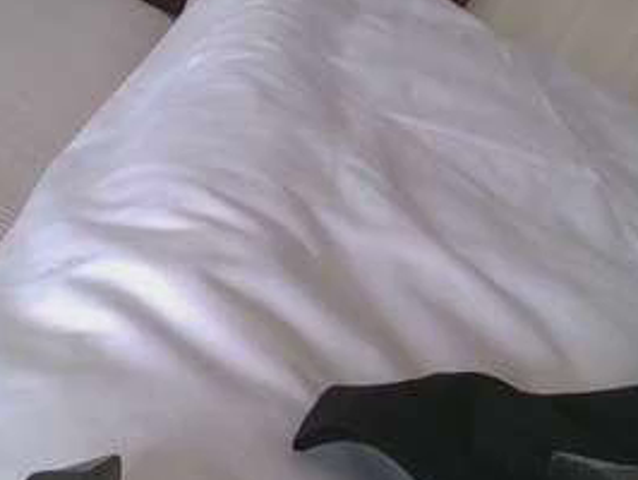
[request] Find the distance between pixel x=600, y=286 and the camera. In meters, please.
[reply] 0.503 m.
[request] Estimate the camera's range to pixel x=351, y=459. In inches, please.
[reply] 10.6 in.
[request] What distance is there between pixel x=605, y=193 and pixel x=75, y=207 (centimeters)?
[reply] 42.1 cm.
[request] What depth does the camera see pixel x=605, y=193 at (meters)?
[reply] 0.705 m.
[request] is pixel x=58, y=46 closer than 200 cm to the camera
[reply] Yes.
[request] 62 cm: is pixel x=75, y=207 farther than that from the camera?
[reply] No.
